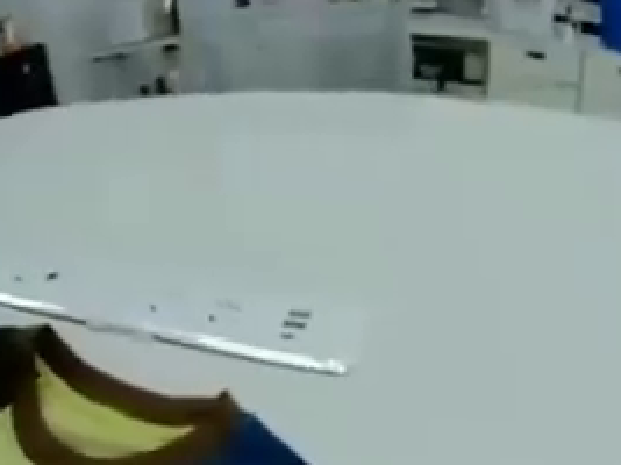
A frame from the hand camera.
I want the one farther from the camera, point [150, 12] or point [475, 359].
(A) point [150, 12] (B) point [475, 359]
(A)
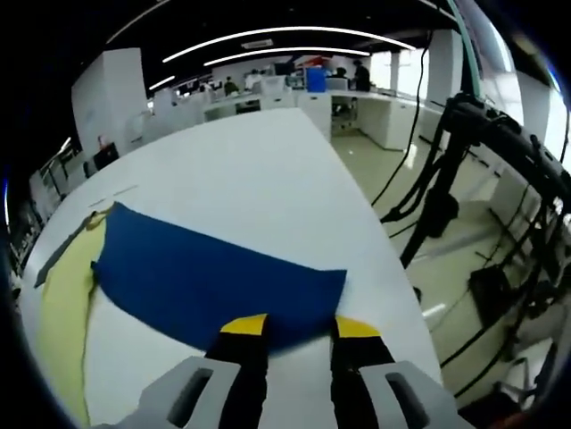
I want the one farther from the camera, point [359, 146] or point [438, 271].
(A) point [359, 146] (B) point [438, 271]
(A)
